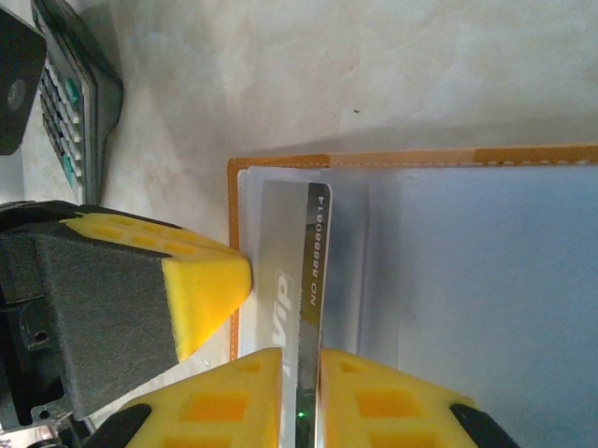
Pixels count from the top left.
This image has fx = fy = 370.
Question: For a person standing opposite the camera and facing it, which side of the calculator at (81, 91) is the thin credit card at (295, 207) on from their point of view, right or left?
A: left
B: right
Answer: A

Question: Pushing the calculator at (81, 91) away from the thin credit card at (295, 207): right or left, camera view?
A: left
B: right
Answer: A

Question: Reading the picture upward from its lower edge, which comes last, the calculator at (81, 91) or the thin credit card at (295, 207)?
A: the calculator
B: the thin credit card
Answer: A

